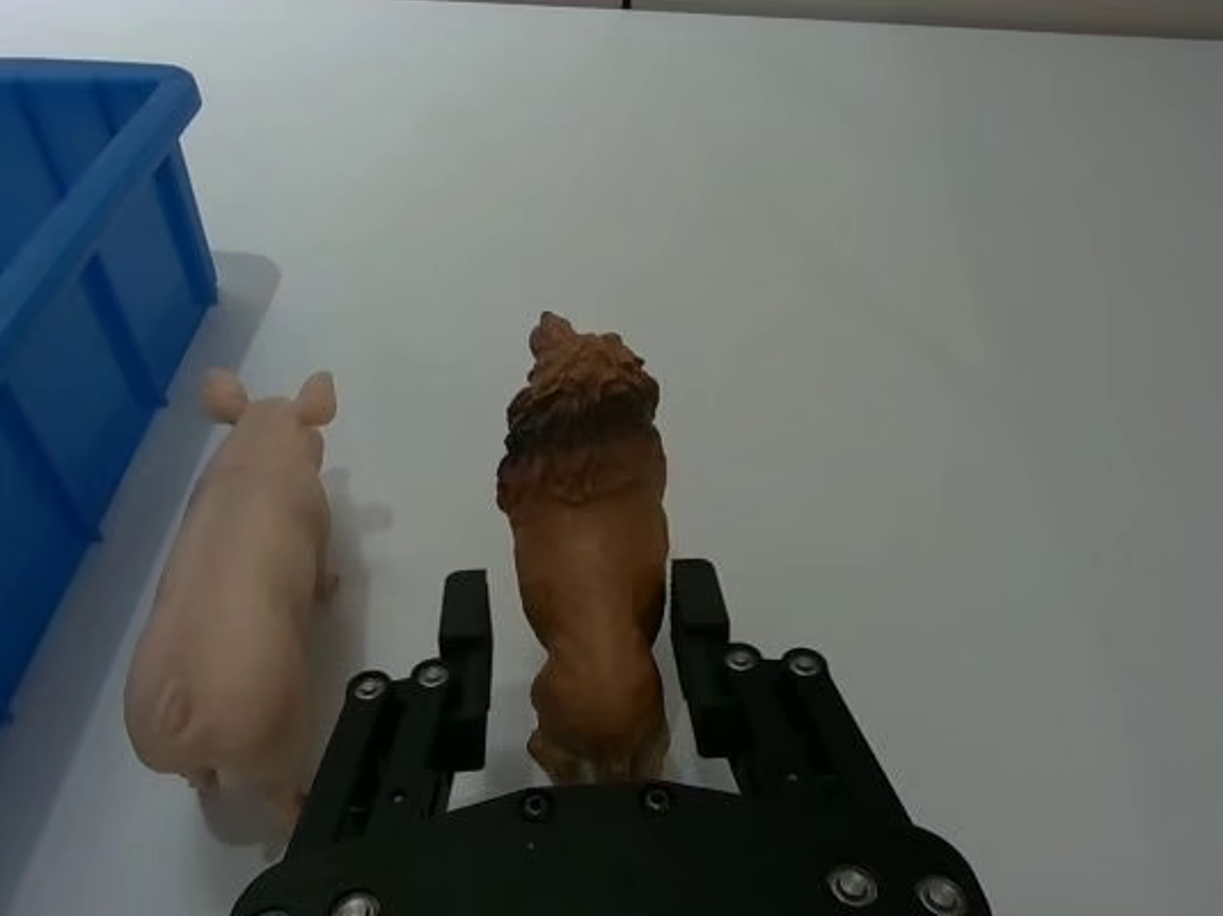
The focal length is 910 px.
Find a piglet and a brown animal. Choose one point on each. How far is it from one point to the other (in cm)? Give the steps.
Piglet: at (221, 708), depth: about 14.4 cm
Brown animal: at (582, 475), depth: about 16.4 cm
Offset across the image: about 6.9 cm
Depth offset = 16.4 - 14.4 = 2.0 cm
Total distance = sqrt(offset across the image^2 + depth offset^2) = sqrt(6.9^2 + 2.0^2) = 7.2 cm
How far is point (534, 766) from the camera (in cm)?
18.8
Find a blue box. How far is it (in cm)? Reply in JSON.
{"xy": [21, 285], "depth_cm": 19.0}
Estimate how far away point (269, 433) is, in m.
0.191
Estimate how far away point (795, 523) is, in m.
0.236
